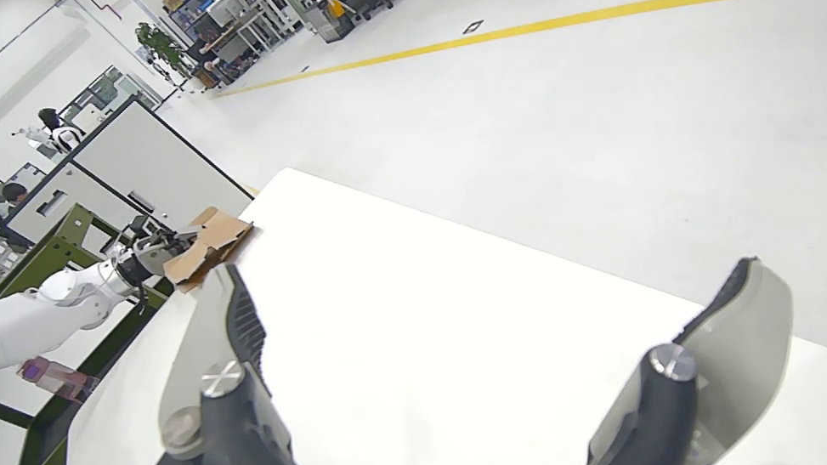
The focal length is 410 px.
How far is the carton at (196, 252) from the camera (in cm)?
67.0
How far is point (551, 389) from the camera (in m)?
0.260
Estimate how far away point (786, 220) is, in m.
0.837
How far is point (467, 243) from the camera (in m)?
0.389
